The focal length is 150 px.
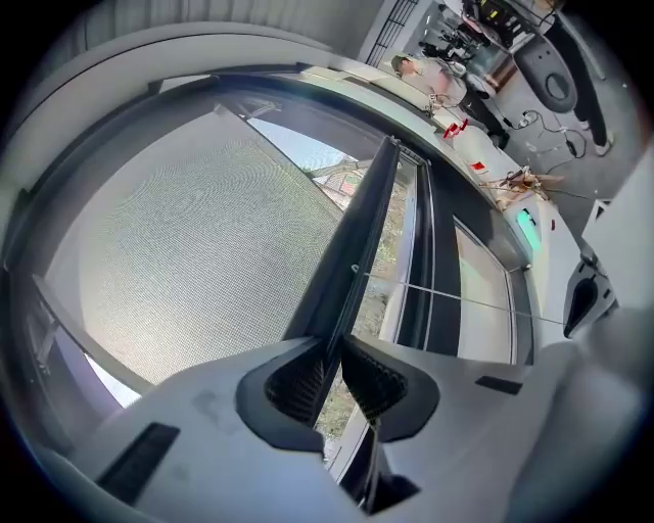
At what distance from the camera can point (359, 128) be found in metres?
0.33

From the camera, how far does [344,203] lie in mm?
585

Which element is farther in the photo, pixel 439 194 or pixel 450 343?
pixel 439 194

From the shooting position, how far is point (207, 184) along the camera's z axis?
0.35m

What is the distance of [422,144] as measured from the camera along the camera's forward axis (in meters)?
0.32

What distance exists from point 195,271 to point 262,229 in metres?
0.21

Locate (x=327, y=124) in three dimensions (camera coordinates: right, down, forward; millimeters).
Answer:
(-7, -386, 356)

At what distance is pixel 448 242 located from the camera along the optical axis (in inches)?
8.62

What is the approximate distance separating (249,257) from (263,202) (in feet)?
0.60

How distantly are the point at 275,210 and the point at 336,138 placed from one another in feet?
0.97

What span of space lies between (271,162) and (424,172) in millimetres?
494

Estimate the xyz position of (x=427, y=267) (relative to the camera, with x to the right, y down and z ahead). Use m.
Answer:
(0.125, 0.010, 0.179)

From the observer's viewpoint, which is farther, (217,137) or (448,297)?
(217,137)

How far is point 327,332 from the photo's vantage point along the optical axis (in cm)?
11.0

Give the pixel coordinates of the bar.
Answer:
(356, 244)

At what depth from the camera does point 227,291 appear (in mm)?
345

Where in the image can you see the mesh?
(193, 244)

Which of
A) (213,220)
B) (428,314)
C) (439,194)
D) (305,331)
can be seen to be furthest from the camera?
(213,220)

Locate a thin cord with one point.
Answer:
[460,298]

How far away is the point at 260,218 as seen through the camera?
0.44 meters
